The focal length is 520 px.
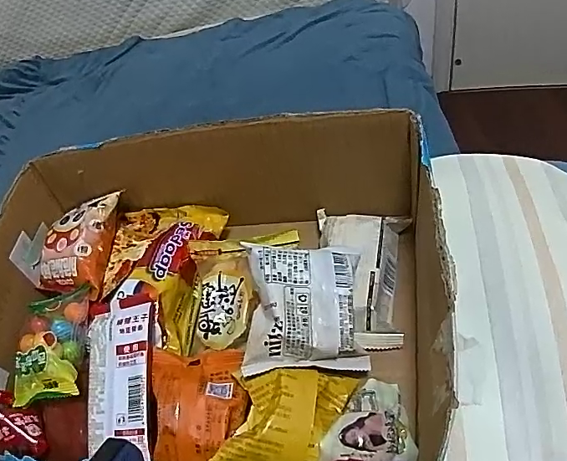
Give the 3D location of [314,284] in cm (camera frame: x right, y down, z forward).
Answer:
(1.9, 3.4, 32.7)

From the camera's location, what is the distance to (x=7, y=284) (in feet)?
1.272

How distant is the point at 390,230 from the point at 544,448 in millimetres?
195

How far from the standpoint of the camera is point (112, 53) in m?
1.482

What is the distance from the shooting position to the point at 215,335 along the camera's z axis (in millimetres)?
351

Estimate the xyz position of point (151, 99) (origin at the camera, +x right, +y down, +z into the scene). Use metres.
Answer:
(-0.344, -0.342, 1.282)

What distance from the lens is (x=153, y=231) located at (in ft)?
1.410

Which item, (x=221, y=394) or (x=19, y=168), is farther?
(x=19, y=168)

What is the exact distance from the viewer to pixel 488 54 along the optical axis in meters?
1.762

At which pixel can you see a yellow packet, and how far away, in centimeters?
(281, 418), 28.4 centimeters

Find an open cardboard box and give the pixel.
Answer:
[431,263]

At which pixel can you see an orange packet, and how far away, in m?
[197, 397], 0.314 m

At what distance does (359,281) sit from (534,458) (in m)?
0.168

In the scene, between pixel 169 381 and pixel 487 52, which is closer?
pixel 169 381

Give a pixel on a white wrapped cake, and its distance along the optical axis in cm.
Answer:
(306,305), 32.0 cm

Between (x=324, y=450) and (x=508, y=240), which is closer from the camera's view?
(x=324, y=450)

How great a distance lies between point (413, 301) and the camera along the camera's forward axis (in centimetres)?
36.8

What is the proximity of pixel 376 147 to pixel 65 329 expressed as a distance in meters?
0.266

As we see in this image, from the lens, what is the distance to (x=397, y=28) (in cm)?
130.2

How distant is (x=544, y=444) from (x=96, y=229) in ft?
1.208

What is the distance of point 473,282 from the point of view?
0.361m

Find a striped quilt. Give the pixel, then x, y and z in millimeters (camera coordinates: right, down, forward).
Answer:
(528, 330), at (169, 68, 326)
